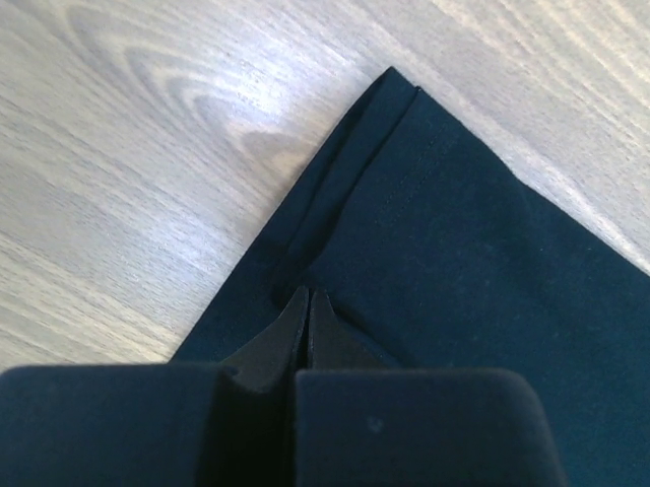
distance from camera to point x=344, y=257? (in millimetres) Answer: That's 165 millimetres.
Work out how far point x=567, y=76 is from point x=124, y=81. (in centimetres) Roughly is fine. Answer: 17 centimetres or so.
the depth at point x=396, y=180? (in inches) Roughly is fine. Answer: Roughly 6 inches.
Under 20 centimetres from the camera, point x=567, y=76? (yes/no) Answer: Yes.
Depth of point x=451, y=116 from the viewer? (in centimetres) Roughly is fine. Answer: 15 centimetres, roughly.
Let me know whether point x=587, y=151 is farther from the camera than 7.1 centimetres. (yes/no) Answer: Yes.
